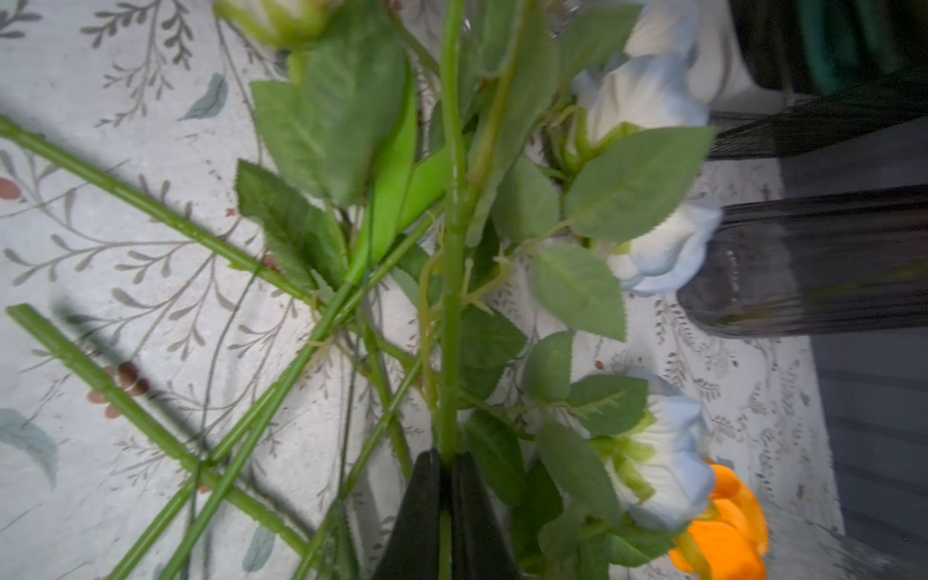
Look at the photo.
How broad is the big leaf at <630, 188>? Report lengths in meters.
0.038
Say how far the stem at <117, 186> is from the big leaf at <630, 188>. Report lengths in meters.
0.207
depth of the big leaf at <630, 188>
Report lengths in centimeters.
14.2
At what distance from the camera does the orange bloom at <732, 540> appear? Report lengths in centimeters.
19.8
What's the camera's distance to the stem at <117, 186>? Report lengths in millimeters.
124
